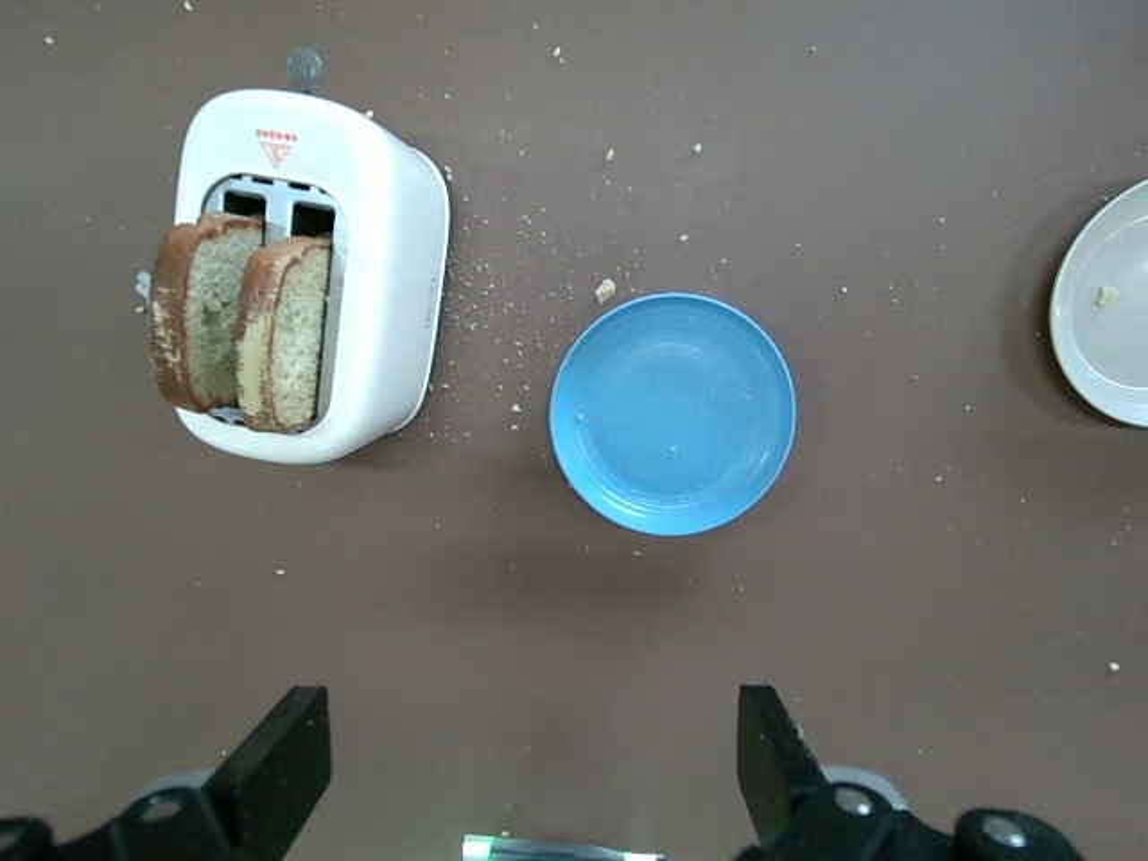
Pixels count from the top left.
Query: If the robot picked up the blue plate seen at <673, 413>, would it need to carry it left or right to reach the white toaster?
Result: left
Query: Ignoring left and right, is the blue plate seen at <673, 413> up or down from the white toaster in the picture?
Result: down
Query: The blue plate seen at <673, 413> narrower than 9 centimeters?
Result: no
